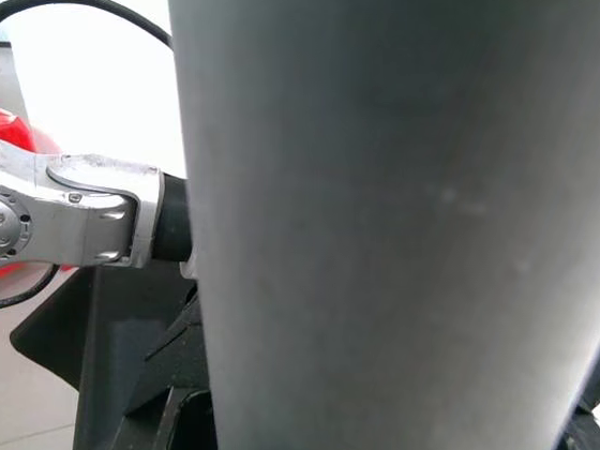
When the spot at (278,177) and the spot at (136,179) are compared by distance to the camera, the closer is the spot at (278,177).
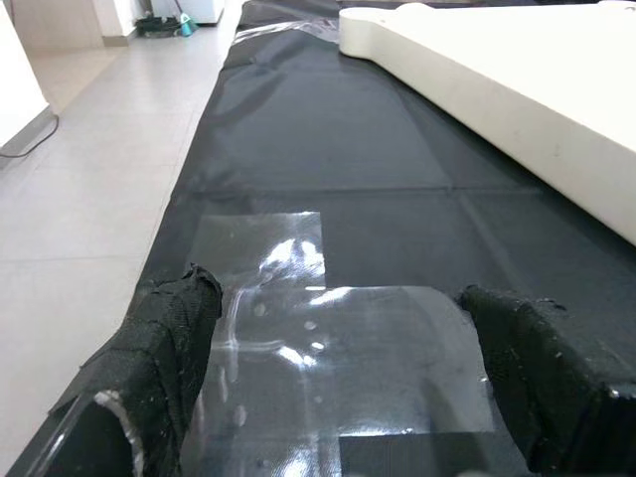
When the spot at (289,161) and the spot at (430,77) are compared by distance to the camera, the closer is the spot at (289,161).
